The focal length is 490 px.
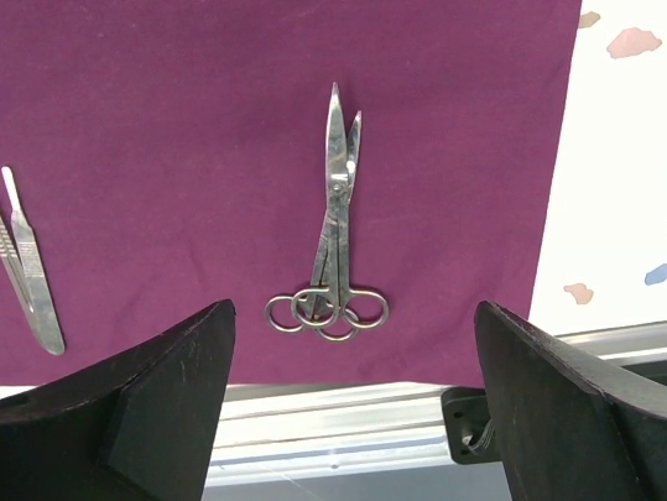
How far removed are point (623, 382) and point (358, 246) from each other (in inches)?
6.88

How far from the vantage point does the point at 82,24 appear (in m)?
0.20

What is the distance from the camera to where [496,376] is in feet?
0.40

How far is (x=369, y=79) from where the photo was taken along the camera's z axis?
20.4cm

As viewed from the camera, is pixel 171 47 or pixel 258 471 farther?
pixel 258 471

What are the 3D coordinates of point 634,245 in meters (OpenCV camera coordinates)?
(0.154, -0.003, 0.239)

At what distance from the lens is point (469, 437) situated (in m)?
0.32

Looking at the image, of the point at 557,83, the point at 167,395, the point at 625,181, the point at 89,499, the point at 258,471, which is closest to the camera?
the point at 89,499

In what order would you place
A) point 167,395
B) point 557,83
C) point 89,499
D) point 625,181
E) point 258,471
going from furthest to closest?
point 258,471 → point 625,181 → point 557,83 → point 167,395 → point 89,499

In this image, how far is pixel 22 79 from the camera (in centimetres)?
21.7

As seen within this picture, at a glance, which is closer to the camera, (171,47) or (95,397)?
(95,397)

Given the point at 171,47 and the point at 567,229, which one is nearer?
the point at 171,47

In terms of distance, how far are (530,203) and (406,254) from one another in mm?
65

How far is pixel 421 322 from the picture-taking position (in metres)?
0.27

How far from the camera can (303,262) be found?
259mm

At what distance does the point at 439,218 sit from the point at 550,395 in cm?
15.5

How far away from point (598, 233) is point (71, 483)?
243 millimetres

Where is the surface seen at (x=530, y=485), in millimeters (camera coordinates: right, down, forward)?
(42, 50, 100)

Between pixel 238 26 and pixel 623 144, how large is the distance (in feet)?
0.57

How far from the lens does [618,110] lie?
20.4cm

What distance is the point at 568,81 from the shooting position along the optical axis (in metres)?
0.20

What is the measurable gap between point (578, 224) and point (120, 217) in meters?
0.23

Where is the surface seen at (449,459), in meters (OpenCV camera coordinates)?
(0.083, 0.150, 0.342)
